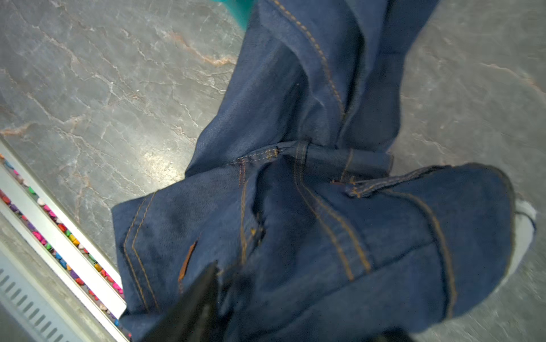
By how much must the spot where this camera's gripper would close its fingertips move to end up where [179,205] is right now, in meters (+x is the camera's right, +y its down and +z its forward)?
(-0.099, -0.011, 0.107)

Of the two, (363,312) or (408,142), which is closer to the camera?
(363,312)

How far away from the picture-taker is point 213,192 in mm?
206

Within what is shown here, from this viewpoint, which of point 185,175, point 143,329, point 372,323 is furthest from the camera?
point 185,175

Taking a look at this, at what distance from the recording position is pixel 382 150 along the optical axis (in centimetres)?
24.3

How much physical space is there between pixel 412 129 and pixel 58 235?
0.47 meters

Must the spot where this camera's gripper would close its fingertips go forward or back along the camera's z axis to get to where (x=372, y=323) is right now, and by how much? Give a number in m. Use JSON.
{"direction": "back", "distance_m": 0.032}

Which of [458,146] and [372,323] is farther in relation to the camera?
[458,146]

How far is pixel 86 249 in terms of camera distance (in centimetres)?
24.4

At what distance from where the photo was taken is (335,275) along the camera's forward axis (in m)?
0.09

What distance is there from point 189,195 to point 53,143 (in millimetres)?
199

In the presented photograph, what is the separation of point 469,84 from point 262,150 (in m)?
0.28

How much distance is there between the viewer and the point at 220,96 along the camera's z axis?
0.24 m

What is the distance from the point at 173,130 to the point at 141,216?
100 mm

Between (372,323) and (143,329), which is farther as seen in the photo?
(143,329)

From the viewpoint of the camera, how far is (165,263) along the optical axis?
18.7 centimetres

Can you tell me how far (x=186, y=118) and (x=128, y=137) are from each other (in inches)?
3.03

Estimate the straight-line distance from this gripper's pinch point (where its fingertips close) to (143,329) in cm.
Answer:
15.5

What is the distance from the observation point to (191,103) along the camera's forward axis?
0.24 m

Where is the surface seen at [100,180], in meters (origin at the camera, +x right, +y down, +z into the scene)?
(-0.220, 0.017, 0.241)

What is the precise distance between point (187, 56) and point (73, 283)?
0.31 meters

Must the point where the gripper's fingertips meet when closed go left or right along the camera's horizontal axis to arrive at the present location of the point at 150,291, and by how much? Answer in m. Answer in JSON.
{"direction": "left", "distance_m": 0.117}

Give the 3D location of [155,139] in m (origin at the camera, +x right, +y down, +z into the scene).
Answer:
(-0.150, -0.031, 0.241)

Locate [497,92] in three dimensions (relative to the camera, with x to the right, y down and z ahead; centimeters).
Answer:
(28.5, -8.7, 24.4)

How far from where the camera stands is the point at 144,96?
0.785 ft

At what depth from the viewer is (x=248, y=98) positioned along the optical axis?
0.18 metres

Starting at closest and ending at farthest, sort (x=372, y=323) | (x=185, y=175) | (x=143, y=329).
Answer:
(x=372, y=323) < (x=143, y=329) < (x=185, y=175)
